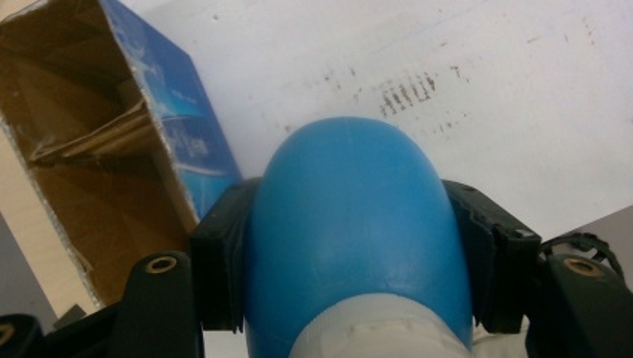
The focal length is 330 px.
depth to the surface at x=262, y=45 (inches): 15.1
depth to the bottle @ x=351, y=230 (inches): 2.8
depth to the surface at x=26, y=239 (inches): 16.7
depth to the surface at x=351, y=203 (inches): 3.0
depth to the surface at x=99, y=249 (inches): 10.2
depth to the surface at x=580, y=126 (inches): 15.6
